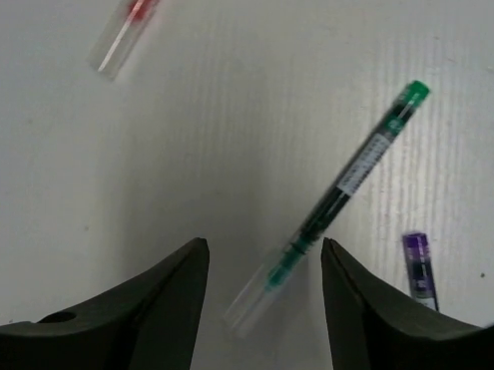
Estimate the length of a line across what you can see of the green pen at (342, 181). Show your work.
True span ≈ 14.4 cm
Edge pixels: (232, 329), (418, 81)
Span in pixels = sqrt((418 - 232)^2 + (329 - 81)^2) = 310 px
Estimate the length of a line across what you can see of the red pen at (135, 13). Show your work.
True span ≈ 1.5 cm
Edge pixels: (121, 5), (147, 21)
Span in pixels = sqrt((147 - 121)^2 + (21 - 5)^2) = 31 px
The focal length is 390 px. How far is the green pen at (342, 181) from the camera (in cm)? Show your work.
Depth = focal length * true span / span in pixels = 390 * 14.4 / 310 = 18.1 cm
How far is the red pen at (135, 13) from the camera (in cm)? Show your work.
Depth = focal length * true span / span in pixels = 390 * 1.5 / 31 = 18.9 cm
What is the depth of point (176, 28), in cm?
18.3
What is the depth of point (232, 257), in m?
0.188
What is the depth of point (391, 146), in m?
0.179
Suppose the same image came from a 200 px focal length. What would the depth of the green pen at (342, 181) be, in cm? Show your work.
Depth = focal length * true span / span in pixels = 200 * 14.4 / 310 = 9.3 cm
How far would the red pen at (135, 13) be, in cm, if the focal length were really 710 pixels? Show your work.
Depth = focal length * true span / span in pixels = 710 * 1.5 / 31 = 34.4 cm
